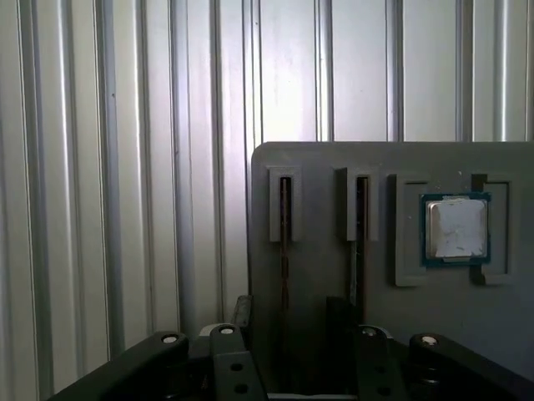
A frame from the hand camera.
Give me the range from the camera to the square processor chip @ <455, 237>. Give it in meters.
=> Roughly 0.165 meters.
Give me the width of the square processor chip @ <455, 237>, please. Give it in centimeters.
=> Roughly 3.4 centimeters.
